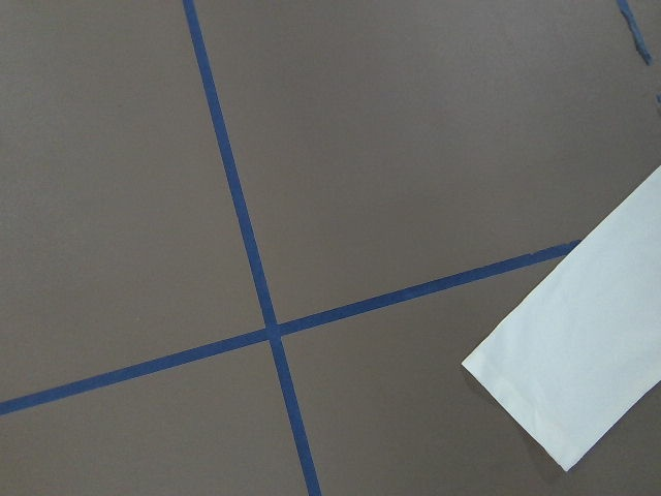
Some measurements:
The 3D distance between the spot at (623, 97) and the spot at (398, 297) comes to 28 centimeters.
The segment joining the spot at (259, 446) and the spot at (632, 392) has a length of 31 centimeters.
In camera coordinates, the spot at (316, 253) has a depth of 41 centimeters.
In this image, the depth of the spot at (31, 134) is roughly 42 centimeters.
